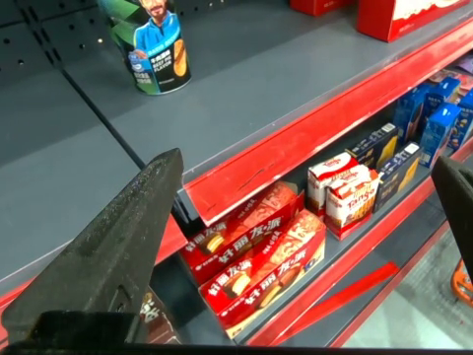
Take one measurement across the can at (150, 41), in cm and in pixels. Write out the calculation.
Actual span ≈ 5.8 cm
Edge pixels: (120, 50), (180, 34)
Apparent span = sqrt((180 - 120)^2 + (50 - 34)^2) = 62 px
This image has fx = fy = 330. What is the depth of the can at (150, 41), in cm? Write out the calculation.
Depth = focal length * actual span / apparent span = 330 * 5.8 / 62 = 30.9 cm
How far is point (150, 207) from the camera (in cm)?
9.7
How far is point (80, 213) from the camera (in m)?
0.238
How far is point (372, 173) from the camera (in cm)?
62.5
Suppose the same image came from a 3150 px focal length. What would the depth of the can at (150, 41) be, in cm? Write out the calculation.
Depth = focal length * actual span / apparent span = 3150 * 5.8 / 62 = 294.7 cm
